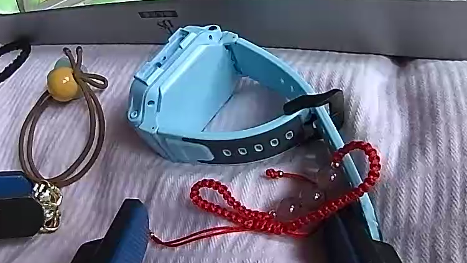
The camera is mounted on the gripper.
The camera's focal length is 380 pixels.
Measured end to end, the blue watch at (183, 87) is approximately 7.9 cm.
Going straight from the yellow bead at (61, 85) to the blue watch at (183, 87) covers 7.6 cm.
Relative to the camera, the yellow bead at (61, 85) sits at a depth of 18.1 cm.
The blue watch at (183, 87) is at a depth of 14.7 cm.
